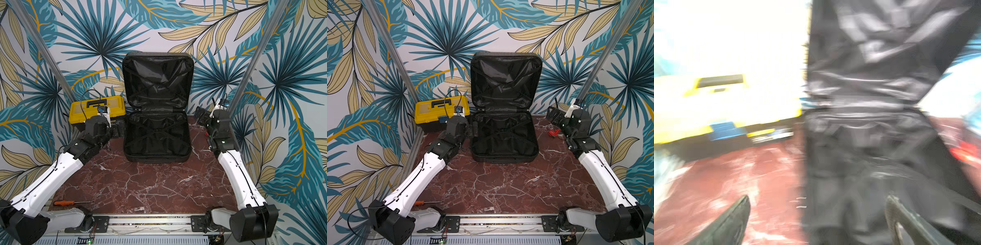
The left/right gap between the gripper fingers and the suitcase at [865, 127] measures 17.1 centimetres to the right.
The distance from the camera to the suitcase at [865, 127] is 48.5 centimetres.
